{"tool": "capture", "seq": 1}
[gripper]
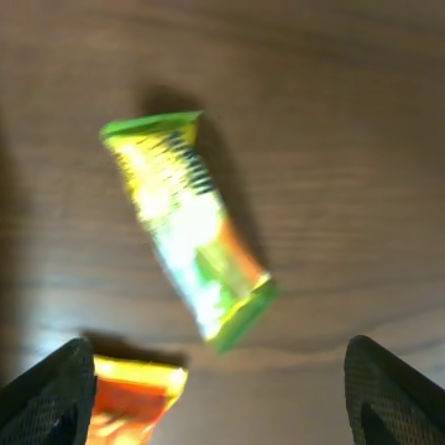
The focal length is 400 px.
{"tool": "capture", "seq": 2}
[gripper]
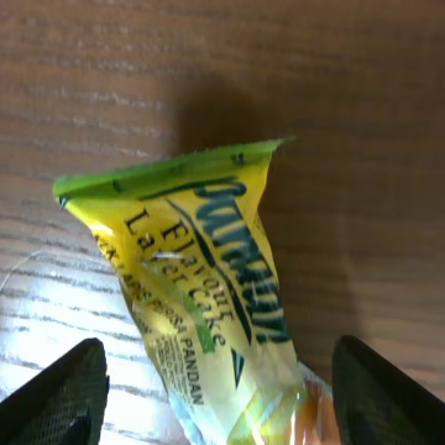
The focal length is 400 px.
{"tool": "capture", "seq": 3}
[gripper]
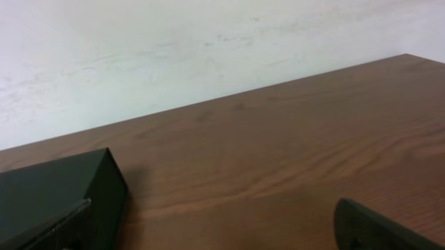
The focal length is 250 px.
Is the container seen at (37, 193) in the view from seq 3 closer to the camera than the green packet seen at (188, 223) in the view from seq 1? no
